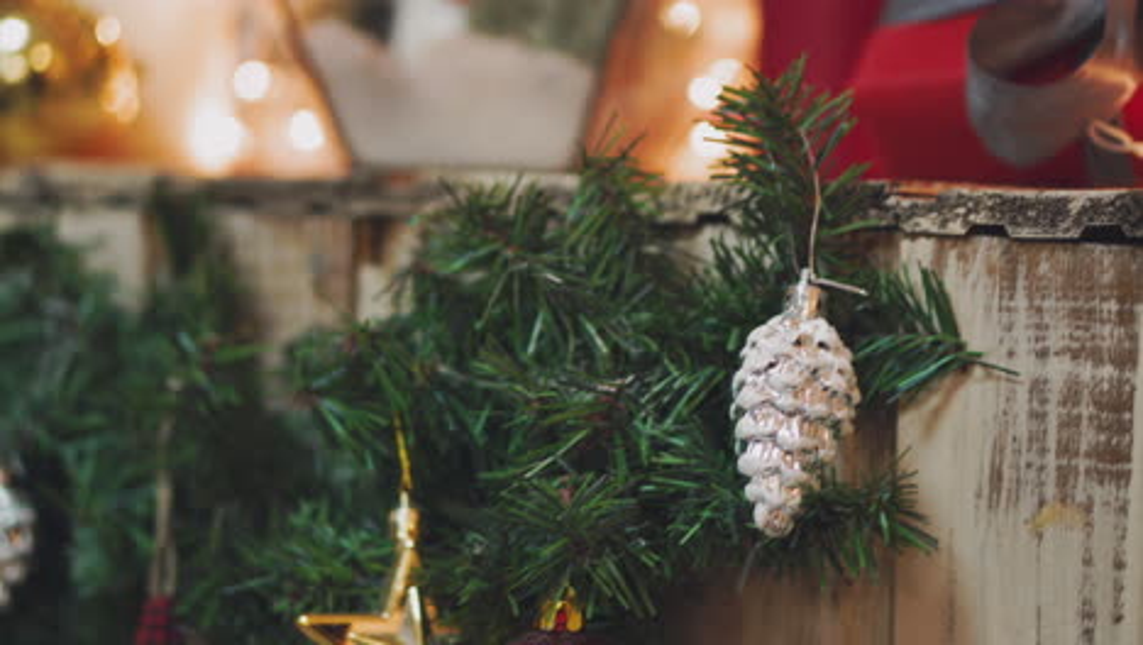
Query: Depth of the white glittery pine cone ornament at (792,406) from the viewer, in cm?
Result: 53.1 centimetres from the camera.
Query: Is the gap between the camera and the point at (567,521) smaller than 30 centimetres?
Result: No
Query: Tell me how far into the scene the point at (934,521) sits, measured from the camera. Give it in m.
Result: Maybe 0.575 metres.
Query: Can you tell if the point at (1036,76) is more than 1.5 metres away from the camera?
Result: No
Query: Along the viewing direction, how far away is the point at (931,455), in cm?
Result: Estimated at 57.5 centimetres.
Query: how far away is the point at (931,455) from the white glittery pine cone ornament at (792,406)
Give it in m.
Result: About 0.074 metres apart.
